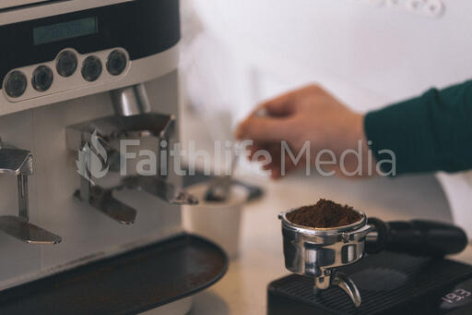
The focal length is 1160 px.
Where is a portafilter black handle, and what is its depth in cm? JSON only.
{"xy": [415, 237], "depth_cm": 111.1}
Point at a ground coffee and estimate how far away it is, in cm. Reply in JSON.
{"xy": [324, 215], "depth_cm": 98.5}
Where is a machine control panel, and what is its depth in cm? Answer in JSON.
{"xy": [65, 73], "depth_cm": 100.8}
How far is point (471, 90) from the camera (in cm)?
117.1
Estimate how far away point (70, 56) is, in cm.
100.7
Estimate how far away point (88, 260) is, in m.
1.105
